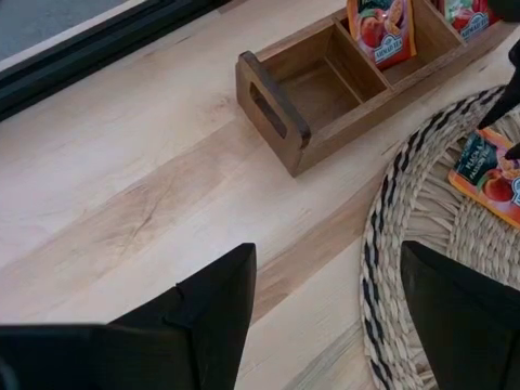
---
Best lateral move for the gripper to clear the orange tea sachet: left.
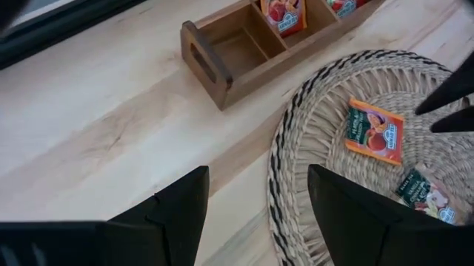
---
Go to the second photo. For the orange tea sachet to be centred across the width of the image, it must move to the left.
